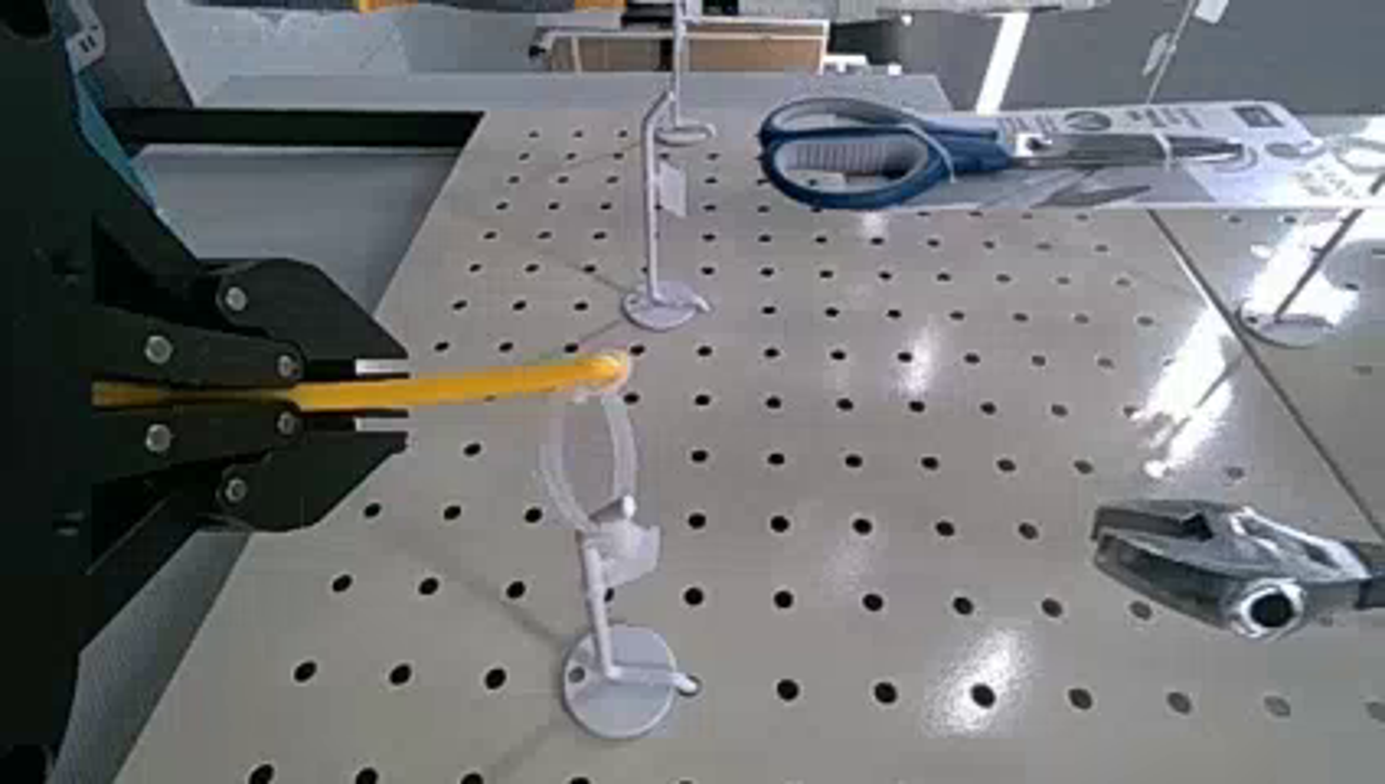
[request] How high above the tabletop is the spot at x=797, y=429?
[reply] Its height is 0 centimetres.
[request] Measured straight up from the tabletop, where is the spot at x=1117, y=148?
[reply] Its height is 9 centimetres.
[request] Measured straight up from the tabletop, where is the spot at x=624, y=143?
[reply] Its height is 0 centimetres.
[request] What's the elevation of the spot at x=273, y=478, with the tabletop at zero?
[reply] Its height is 12 centimetres.
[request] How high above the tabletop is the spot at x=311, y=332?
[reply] It's 13 centimetres up.
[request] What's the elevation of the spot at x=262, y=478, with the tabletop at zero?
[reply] Its height is 12 centimetres.
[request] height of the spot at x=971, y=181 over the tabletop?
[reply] Its height is 8 centimetres.
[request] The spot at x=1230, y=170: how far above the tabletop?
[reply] Its height is 9 centimetres.
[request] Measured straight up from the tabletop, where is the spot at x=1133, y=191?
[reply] Its height is 9 centimetres.
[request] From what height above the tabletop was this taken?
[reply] The camera is at 21 centimetres.
